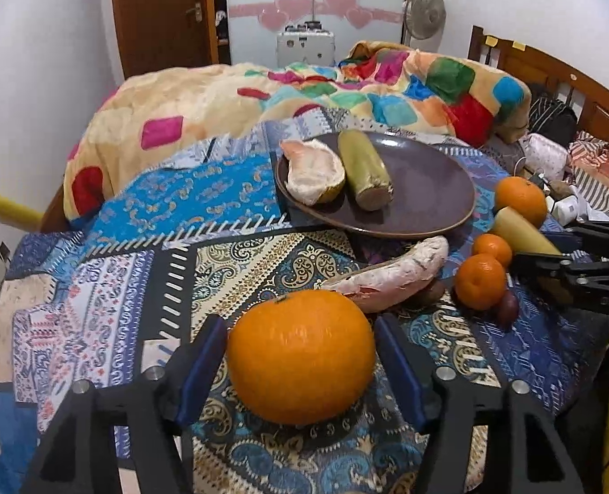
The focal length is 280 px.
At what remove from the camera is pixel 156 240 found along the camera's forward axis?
0.216 meters

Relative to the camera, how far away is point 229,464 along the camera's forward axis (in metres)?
0.100

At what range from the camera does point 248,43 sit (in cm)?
153.3

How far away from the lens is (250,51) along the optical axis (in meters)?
1.581

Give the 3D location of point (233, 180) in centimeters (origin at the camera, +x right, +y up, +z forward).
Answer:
(-7.2, 6.8, 27.0)

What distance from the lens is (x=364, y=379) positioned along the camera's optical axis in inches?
3.85

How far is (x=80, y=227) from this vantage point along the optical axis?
45.1 cm

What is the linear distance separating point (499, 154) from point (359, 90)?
0.436m

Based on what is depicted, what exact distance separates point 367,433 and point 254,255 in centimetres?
14.3

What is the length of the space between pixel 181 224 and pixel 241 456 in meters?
0.191

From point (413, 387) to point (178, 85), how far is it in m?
0.787

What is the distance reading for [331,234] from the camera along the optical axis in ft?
0.706

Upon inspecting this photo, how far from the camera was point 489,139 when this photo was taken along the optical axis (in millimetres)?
606

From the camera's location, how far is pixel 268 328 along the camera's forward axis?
0.100 metres

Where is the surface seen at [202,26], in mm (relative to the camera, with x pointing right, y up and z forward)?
(-889, 1929, 1696)

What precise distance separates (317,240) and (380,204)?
0.190 feet

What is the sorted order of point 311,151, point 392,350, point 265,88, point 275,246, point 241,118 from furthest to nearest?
point 265,88
point 241,118
point 311,151
point 275,246
point 392,350

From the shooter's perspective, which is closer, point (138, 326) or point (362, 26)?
point (138, 326)

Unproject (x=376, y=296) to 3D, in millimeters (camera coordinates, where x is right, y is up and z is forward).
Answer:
(39, -27, 142)

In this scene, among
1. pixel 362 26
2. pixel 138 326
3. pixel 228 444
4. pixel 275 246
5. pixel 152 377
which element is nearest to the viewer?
pixel 152 377

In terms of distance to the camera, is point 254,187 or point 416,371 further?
point 254,187

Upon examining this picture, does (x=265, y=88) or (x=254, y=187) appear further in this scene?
(x=265, y=88)

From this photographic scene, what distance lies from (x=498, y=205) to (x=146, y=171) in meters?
0.484
